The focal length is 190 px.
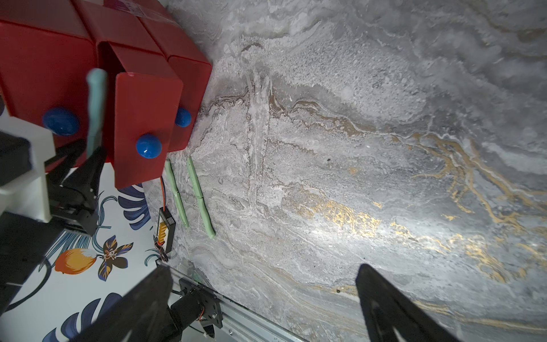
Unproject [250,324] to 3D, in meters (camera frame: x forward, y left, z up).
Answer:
(0.385, 0.029, -0.295)

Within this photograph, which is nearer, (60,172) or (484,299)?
(484,299)

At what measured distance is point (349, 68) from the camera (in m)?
0.187

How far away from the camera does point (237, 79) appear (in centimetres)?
28.5

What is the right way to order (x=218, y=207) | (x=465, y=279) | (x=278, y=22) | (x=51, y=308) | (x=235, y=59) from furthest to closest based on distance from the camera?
(x=51, y=308) → (x=218, y=207) → (x=235, y=59) → (x=278, y=22) → (x=465, y=279)

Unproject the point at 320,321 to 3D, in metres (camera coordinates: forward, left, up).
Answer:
(0.270, -0.079, -0.203)

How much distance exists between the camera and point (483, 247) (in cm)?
15.0

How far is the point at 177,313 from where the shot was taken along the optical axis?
1.537 feet

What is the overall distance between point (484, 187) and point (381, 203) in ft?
0.231

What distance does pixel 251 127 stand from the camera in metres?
0.285

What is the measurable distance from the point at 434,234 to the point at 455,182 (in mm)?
46

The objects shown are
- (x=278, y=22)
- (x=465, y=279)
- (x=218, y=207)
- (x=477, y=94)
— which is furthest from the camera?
(x=218, y=207)

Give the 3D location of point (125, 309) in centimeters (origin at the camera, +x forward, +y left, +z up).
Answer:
(6.5, 4.8, -4.5)

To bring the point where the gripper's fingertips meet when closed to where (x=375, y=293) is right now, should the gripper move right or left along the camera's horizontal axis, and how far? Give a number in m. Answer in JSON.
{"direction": "right", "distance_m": 0.047}

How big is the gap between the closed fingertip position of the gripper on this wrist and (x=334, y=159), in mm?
153

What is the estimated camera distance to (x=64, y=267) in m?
0.550

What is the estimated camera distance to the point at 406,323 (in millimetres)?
66

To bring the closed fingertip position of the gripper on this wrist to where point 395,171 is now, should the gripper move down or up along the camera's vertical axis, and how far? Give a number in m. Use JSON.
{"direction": "up", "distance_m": 0.047}

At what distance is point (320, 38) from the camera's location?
0.654ft

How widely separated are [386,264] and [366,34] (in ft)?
0.693

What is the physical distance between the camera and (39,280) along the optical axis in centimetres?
51.4

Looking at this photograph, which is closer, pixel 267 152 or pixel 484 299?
pixel 484 299

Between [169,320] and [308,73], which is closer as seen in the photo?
[308,73]

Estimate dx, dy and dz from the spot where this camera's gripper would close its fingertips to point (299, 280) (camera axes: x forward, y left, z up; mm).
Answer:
(186, -50, -105)

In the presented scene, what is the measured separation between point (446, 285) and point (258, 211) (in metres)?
0.224

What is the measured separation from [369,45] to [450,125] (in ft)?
0.302

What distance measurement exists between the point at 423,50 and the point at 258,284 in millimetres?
372
